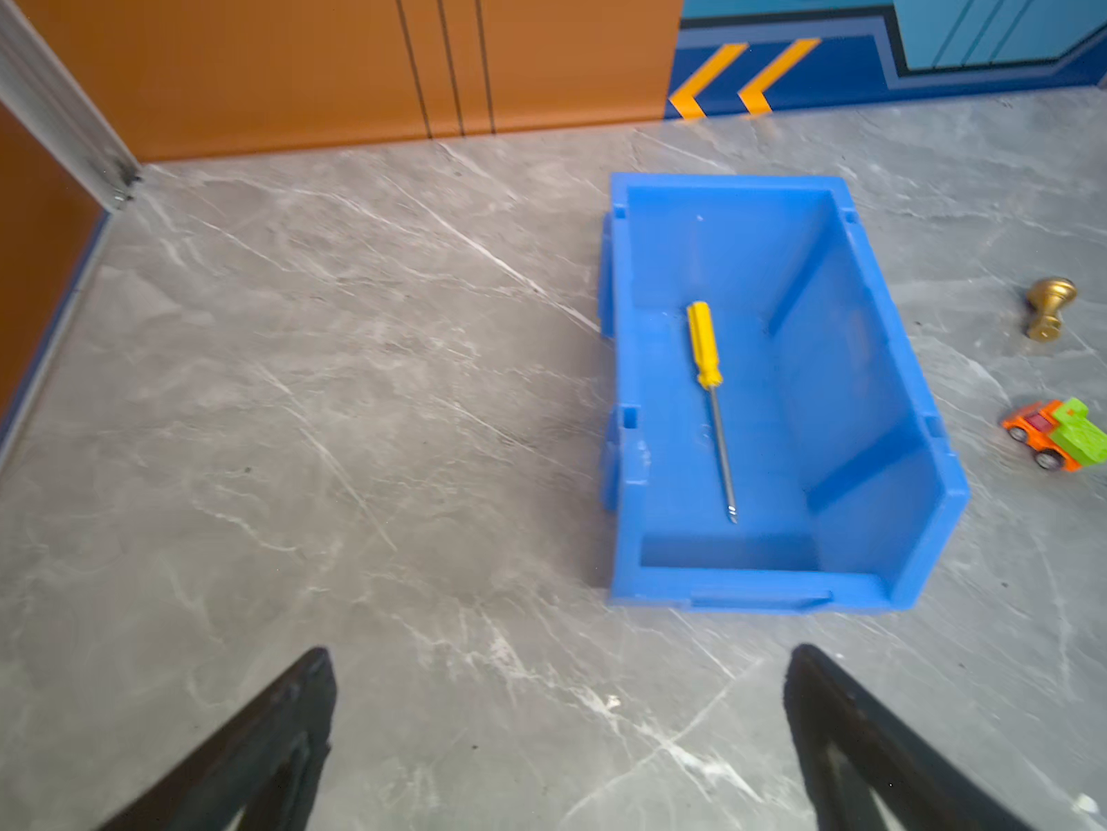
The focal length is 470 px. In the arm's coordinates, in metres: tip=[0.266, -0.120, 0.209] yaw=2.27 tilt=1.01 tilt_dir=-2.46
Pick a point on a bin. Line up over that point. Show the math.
Bin: pixel (850, 374)
Going straight down, the gripper lands at: (556, 698)
Offset right in the picture ≈ 0.175 m
Offset up in the picture ≈ 0.152 m
Picture right, in the arm's axes = (cos(yaw), sin(yaw)) = (cos(2.27), sin(2.27)) = (-0.644, 0.765)
Picture up, in the arm's axes = (-sin(yaw), cos(yaw)) = (-0.765, -0.644)
Move = offset right × picture right + offset up × picture up = 0.175 × (-0.644, 0.765) + 0.152 × (-0.765, -0.644) = (-0.229, 0.036) m
Goal = tip + move = (0.266, -0.120) + (-0.229, 0.036) = (0.037, -0.084) m
Length of the move = √((-0.229)² + 0.036²) = 0.232 m
Lined up to begin with (within 0.02 m)? 0.232 ≥ 0.02, so no
